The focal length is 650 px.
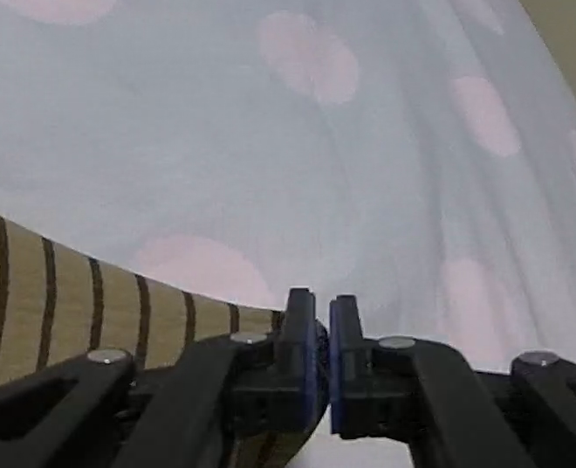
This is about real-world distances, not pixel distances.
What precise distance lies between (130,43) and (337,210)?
0.391 ft

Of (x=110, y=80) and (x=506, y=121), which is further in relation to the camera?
(x=506, y=121)

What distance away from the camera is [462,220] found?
325 mm

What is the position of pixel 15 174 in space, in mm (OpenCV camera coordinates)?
(-94, -18, 207)

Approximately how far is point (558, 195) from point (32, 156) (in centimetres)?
32.9

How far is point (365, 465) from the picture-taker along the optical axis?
0.219 meters

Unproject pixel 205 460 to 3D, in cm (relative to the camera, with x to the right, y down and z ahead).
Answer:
(-1.0, 2.6, 7.1)

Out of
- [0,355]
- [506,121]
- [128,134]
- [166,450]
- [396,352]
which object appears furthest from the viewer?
[506,121]

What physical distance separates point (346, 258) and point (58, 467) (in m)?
0.210

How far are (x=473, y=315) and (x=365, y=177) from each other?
0.084 meters

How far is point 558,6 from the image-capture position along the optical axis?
1464mm

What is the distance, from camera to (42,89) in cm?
23.1

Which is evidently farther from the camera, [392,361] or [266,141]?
[266,141]

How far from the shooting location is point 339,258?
0.881 ft

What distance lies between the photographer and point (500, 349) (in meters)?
0.285

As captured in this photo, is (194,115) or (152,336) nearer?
(152,336)

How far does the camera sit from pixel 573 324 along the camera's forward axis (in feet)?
1.071

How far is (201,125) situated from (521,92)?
30.4 cm

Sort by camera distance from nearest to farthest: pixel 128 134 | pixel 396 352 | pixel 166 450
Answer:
pixel 166 450 → pixel 396 352 → pixel 128 134

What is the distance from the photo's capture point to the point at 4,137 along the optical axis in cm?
21.1

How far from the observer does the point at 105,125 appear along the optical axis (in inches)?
9.46

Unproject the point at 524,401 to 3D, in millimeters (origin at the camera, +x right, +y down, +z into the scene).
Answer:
(33, 24, 85)

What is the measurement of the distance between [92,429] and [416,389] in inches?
1.78
